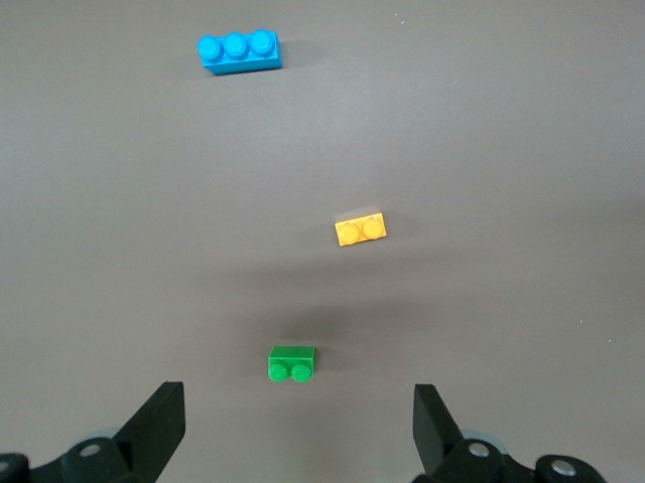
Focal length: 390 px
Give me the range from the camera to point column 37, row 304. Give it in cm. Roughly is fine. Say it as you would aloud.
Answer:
fifty-seven centimetres
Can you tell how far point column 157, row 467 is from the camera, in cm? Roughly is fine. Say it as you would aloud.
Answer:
thirteen centimetres
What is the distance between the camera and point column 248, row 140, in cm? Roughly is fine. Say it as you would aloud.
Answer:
fifty-two centimetres
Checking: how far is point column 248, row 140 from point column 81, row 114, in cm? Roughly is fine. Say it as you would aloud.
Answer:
twenty-three centimetres
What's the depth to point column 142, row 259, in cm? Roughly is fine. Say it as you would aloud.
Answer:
fifty-six centimetres
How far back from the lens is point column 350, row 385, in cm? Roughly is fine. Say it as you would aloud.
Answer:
fifty-eight centimetres
